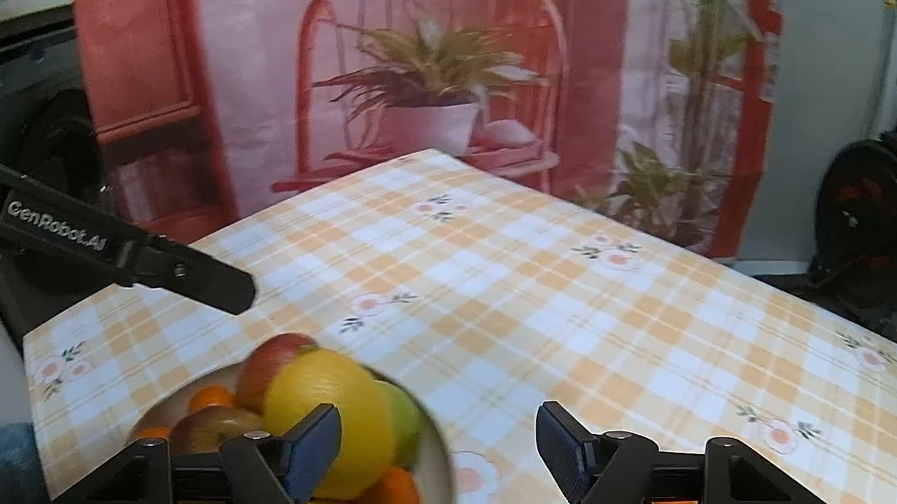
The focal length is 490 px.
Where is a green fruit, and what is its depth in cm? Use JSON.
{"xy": [408, 434], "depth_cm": 23.7}
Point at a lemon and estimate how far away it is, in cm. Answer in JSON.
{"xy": [322, 376], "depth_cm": 18.9}
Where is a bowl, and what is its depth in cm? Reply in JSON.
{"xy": [433, 467], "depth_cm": 23.7}
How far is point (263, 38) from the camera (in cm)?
57.3
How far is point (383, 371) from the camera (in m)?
0.32
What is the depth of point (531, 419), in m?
0.28
